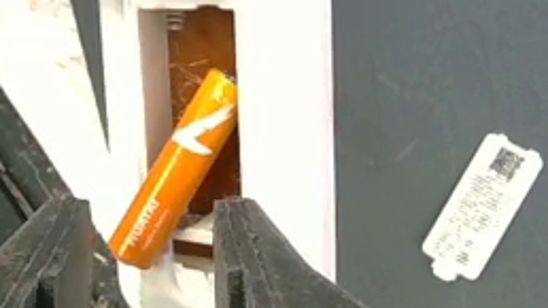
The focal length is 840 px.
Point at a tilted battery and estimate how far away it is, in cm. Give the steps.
Location: (185, 156)
Edges: (126, 262), (233, 78)
Size in pixels = √((233 - 126)² + (262 - 78)²) = 213 px
Physical size ≈ 4.3 cm
Depth = focal length · physical size / size in pixels = 840 · 4.3 / 213 = 17.0 cm
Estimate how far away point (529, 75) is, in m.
0.34
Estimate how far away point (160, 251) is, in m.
0.17
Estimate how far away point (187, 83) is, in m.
0.17
